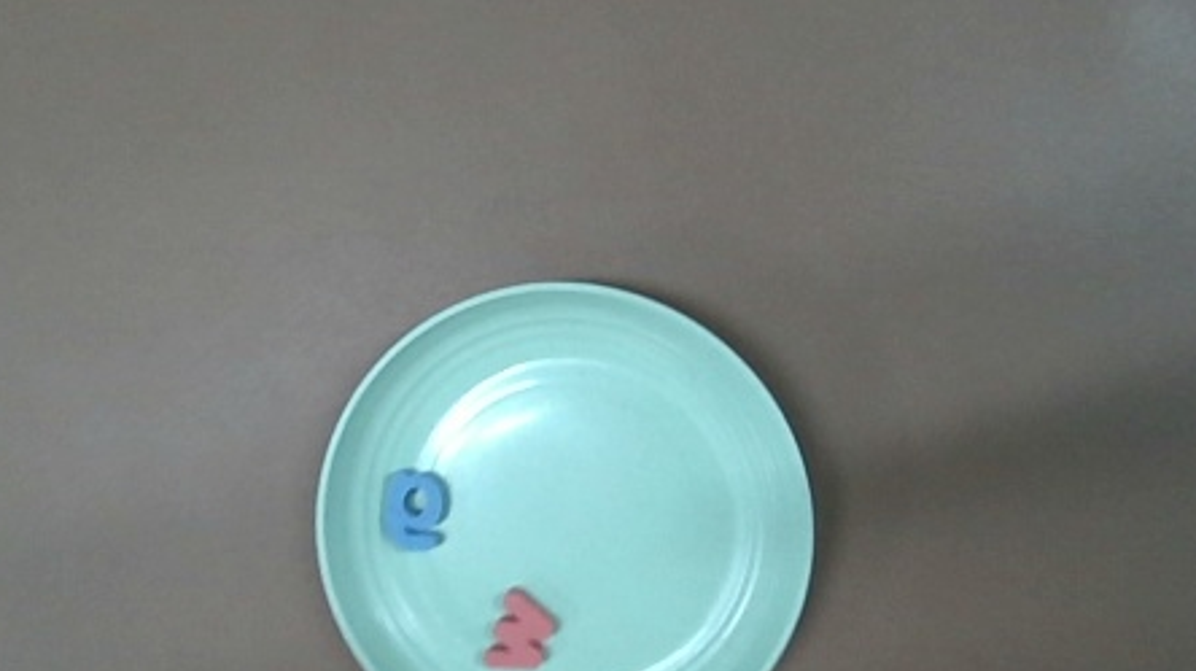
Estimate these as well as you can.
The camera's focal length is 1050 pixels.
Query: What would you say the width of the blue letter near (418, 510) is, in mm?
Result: 29 millimeters.
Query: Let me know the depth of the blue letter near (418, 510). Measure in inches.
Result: 17.6 inches.
